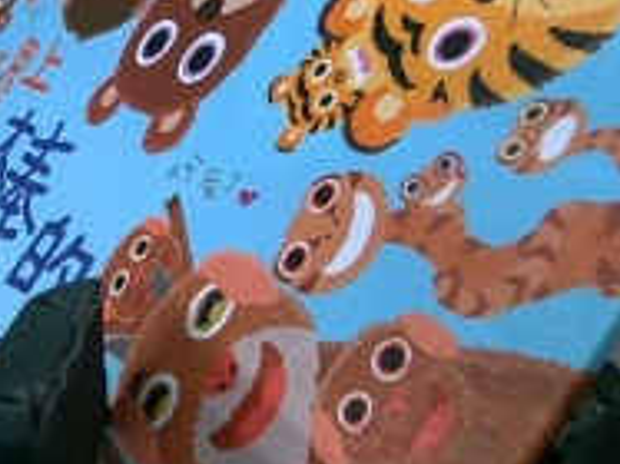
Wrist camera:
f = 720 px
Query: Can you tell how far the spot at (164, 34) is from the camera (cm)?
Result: Around 15.2cm.
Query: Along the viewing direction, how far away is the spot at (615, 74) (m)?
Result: That's 0.081m.
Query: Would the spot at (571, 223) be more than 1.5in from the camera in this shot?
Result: yes
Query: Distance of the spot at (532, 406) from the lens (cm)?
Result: The spot at (532, 406) sits about 6.9cm away.
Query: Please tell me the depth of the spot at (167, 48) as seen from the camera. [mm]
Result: Close to 148mm.
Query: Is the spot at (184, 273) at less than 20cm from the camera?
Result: yes
